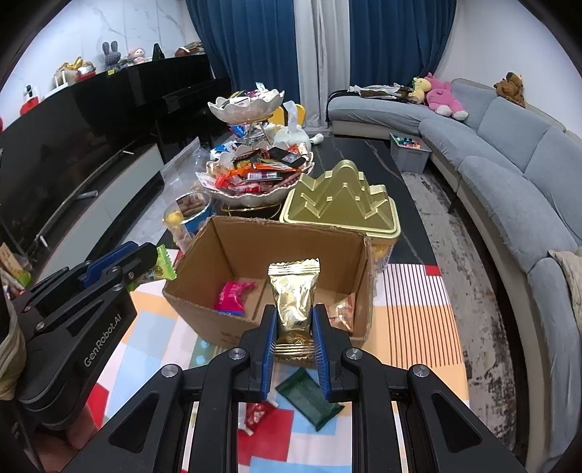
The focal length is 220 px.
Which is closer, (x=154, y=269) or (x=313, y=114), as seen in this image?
(x=154, y=269)

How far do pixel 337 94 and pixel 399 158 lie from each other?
952 millimetres

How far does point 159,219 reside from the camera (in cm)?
129.1

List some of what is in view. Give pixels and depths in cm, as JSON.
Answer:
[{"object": "pink packet", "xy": [233, 297], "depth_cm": 34.6}, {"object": "open cardboard box", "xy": [291, 240], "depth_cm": 31.8}, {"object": "gold snack packet", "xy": [295, 295], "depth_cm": 11.9}]

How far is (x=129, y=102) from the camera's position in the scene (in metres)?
1.06

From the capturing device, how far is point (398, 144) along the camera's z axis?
1.33 meters

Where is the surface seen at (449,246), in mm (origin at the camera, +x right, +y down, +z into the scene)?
(793, -23, 952)

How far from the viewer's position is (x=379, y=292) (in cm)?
38.7

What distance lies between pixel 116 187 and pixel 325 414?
4.983 feet

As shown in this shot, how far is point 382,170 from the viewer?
688mm

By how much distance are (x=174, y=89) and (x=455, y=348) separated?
2.52 m

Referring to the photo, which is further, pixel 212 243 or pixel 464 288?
pixel 464 288

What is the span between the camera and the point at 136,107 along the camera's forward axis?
3.657 ft

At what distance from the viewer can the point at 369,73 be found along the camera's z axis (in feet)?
5.74

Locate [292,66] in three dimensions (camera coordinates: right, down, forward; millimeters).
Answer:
(-17, -1938, 1767)

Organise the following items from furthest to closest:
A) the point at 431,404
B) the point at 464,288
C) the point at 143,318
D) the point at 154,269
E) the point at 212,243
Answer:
1. the point at 464,288
2. the point at 143,318
3. the point at 212,243
4. the point at 154,269
5. the point at 431,404

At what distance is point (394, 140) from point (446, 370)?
1.57 meters

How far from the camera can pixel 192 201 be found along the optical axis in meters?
0.41
